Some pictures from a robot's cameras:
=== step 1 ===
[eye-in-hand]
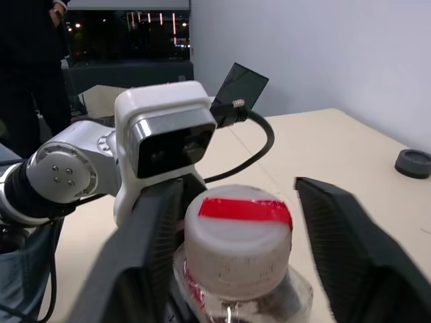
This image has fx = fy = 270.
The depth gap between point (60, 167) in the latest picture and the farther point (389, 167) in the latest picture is 34.0 cm.
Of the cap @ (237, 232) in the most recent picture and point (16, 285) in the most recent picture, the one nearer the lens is the cap @ (237, 232) in the most recent picture.
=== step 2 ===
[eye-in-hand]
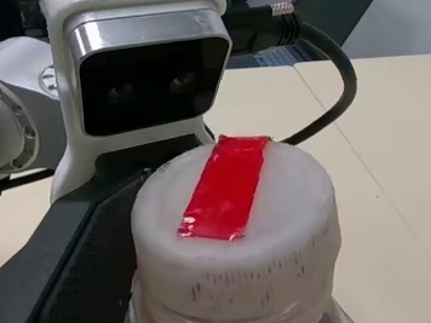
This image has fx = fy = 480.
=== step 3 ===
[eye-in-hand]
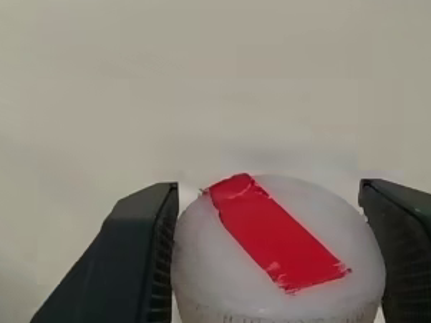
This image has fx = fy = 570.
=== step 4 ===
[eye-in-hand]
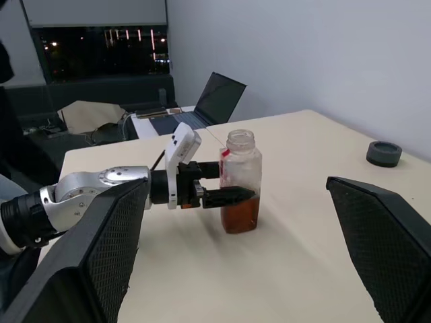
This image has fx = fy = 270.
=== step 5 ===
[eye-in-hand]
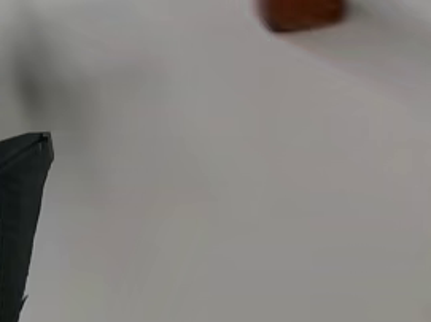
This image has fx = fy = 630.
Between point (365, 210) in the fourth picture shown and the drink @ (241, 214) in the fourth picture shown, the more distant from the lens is the drink @ (241, 214) in the fourth picture shown.
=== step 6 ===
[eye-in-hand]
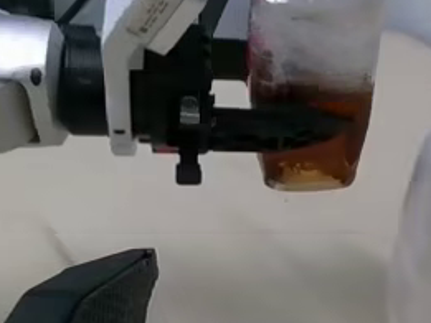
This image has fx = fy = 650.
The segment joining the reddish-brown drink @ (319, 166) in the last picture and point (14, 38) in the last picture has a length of 15.6 cm.
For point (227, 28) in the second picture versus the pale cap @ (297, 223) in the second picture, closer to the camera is the pale cap @ (297, 223) in the second picture.
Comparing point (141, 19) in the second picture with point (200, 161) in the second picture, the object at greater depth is point (141, 19) in the second picture.
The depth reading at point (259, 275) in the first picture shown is 8.1 cm.
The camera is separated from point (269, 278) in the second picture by 7.4 cm.
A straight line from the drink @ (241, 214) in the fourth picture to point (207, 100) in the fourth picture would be 71.9 cm long.
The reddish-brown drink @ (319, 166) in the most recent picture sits 33.2 cm from the camera.
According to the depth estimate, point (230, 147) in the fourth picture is 34.0 cm from the camera.
